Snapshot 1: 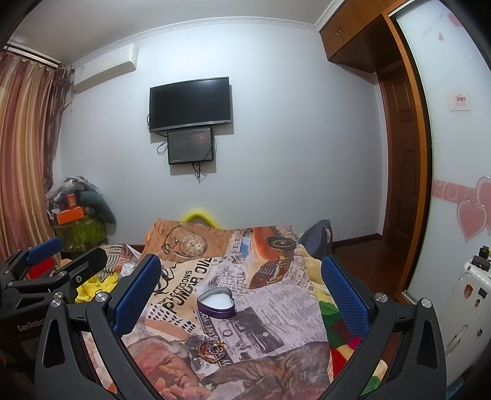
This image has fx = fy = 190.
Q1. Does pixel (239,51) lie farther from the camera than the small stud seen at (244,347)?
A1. Yes.

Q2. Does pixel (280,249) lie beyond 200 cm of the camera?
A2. No.

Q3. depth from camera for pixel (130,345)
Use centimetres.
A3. 26.1 cm.

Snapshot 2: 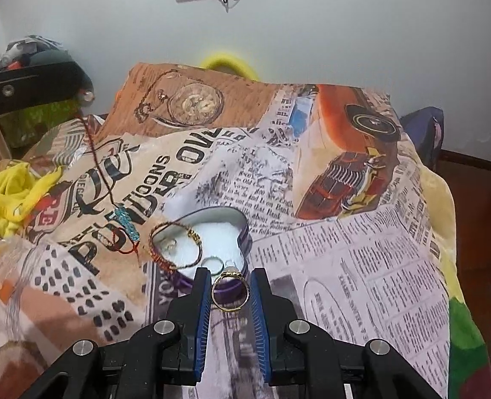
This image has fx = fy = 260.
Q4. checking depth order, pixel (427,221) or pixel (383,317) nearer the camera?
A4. Pixel (383,317).

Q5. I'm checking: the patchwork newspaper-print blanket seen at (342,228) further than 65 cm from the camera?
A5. No.

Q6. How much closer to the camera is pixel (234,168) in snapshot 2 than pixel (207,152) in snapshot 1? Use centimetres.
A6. 116.8 cm.

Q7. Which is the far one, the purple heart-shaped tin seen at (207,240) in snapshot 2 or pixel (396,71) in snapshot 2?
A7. Pixel (396,71) in snapshot 2.

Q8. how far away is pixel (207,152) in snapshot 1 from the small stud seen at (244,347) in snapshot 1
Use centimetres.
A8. 143.4 cm.

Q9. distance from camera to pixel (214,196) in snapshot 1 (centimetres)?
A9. 167.4 cm.

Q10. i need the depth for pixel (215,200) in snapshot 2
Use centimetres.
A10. 32.6 cm.

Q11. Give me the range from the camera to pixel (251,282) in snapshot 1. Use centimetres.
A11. 56.1 cm.

